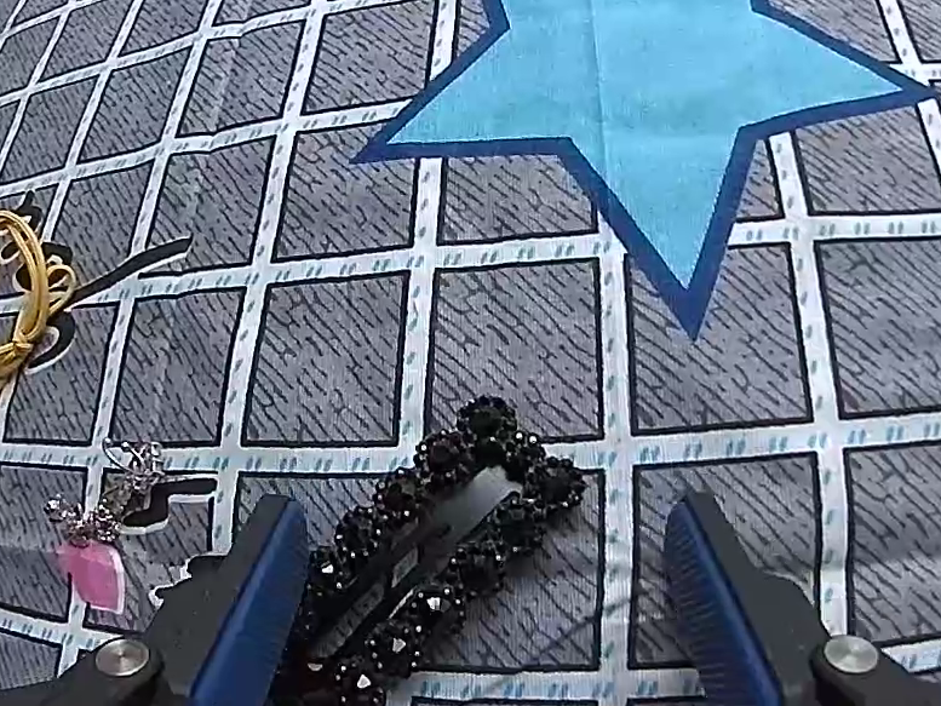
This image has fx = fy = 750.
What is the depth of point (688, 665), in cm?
11.6
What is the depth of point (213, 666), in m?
0.07
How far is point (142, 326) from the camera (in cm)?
16.9
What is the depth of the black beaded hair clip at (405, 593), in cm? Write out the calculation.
Actual size: about 2.7 cm
Edges: (335, 533), (450, 632)
Apparent size = sqrt((450 - 335)^2 + (632 - 533)^2) = 152 px
Distance from the camera = focal length * actual size / apparent size = 750 * 2.7 / 152 = 13.3 cm
